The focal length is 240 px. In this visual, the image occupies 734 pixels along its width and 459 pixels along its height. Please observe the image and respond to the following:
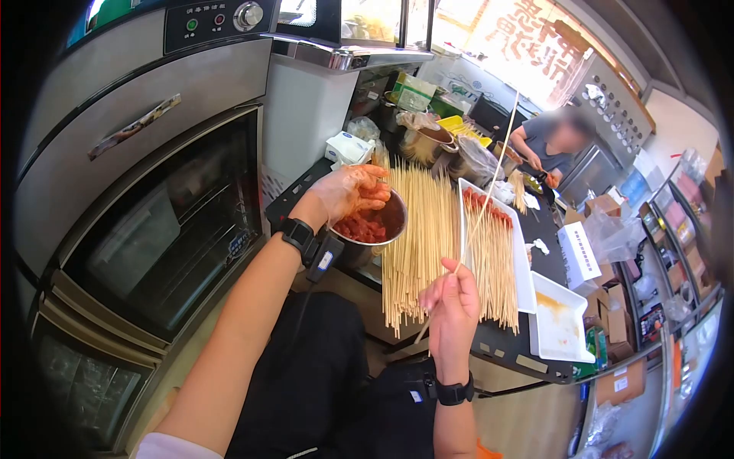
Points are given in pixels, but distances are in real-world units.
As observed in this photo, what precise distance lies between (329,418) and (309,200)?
0.380m

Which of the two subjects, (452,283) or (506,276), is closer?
(452,283)

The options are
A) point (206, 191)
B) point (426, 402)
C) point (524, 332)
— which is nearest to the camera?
point (426, 402)

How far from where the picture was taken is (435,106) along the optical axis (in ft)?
3.583

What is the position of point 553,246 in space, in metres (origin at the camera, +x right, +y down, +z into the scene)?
(0.725, 0.065, 0.737)

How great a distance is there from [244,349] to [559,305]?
2.701 ft

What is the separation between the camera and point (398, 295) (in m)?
0.421

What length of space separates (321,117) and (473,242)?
472 millimetres

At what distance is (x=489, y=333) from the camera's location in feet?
1.433

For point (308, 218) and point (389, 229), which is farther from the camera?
point (389, 229)

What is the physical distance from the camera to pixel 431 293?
10.80 inches

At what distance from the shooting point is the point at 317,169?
58.8cm

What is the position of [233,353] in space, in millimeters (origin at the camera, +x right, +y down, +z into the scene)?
(-138, 123, 182)

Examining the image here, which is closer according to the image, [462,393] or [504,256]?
[462,393]

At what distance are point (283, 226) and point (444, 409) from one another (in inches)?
13.48

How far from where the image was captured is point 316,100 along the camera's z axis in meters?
0.424

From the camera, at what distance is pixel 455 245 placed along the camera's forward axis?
53.1cm

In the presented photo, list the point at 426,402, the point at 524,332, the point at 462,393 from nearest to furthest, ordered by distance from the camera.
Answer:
the point at 462,393
the point at 426,402
the point at 524,332

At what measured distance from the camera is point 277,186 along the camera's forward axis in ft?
2.571

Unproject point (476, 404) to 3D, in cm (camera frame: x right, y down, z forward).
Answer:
(44.3, 73.9, 72.3)

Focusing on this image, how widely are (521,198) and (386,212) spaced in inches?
29.27

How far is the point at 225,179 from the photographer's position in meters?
0.589

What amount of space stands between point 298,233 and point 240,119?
0.339m
